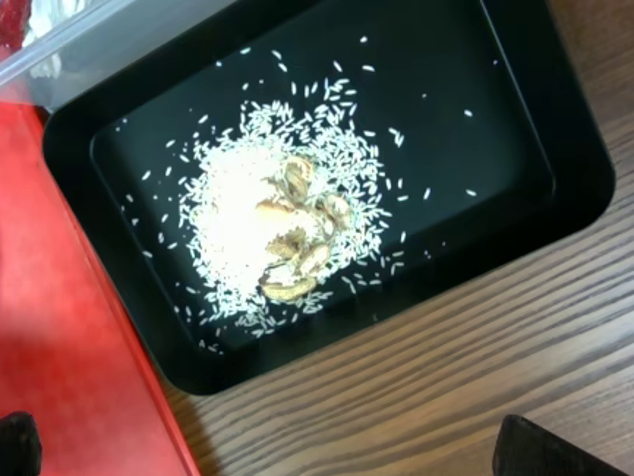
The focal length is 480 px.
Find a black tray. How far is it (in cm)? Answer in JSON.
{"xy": [470, 53], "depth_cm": 26.9}
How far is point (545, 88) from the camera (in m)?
0.252
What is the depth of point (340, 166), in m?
0.286
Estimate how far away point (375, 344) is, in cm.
30.9
